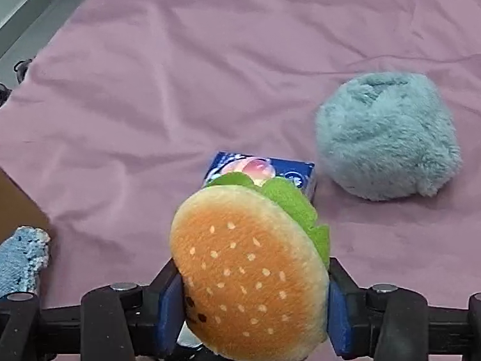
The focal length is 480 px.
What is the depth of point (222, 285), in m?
0.115
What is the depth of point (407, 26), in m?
0.402
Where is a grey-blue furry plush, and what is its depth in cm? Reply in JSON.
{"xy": [386, 131], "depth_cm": 26.2}
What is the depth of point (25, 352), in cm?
7.0
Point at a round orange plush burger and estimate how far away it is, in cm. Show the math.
Location: (250, 249)
Edges: (178, 269), (326, 272)
Apparent span = √((326 − 178)² + (272 − 269)²) = 148 px
Actual span ≈ 3.8 cm
Distance from the camera = focal length × actual span / apparent span = 480 × 3.8 / 148 = 12.3 cm
